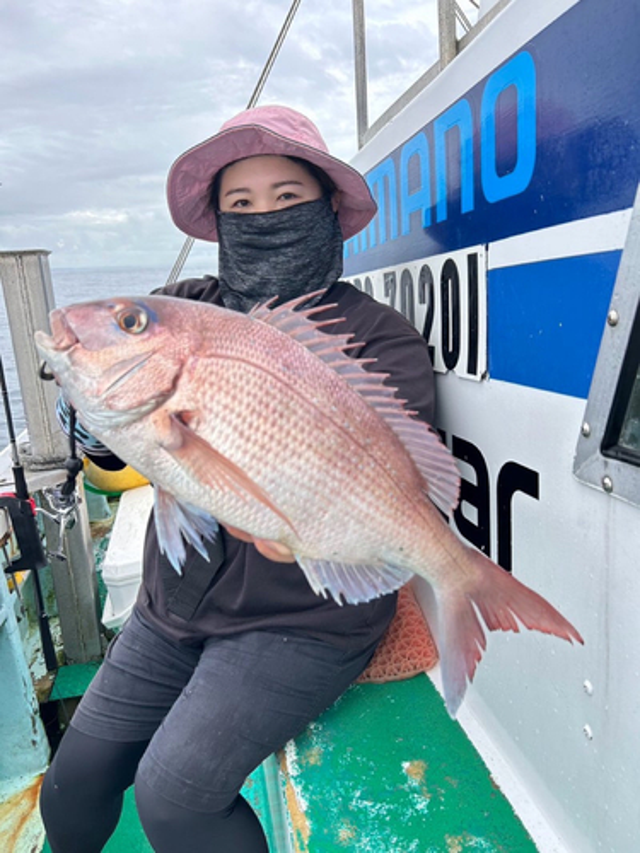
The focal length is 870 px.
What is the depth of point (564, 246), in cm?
104.3
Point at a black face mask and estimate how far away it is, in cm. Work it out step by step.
Position in the image: (279, 253)
Opposite edges: (219, 275), (340, 231)
Size in pixels = √((340 - 219)² + (275 - 231)²) = 129 px
True size ≈ 20.0 cm
Distance = focal length × true size / size in pixels = 870 × 20.0 / 129 = 134.9 cm
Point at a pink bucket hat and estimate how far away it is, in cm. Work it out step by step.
Position in the image: (253, 144)
Opposite edges: (169, 171), (359, 173)
Size in pixels = √((359 - 169)² + (173 - 171)²) = 190 px
True size ≈ 29.1 cm
Distance = focal length × true size / size in pixels = 870 × 29.1 / 190 = 133.2 cm
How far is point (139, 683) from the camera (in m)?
1.305
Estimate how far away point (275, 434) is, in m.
0.964
